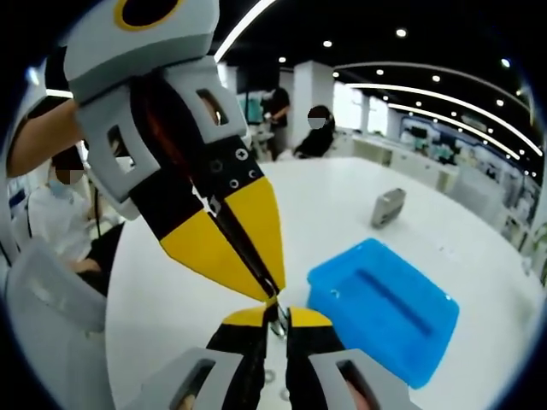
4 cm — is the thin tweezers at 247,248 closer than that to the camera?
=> no
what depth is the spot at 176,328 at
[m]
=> ~0.157 m
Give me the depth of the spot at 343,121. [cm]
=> ~397.9 cm
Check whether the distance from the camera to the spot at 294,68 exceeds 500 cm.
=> no
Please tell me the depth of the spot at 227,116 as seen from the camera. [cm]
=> ~7.0 cm
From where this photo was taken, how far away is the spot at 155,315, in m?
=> ~0.164 m
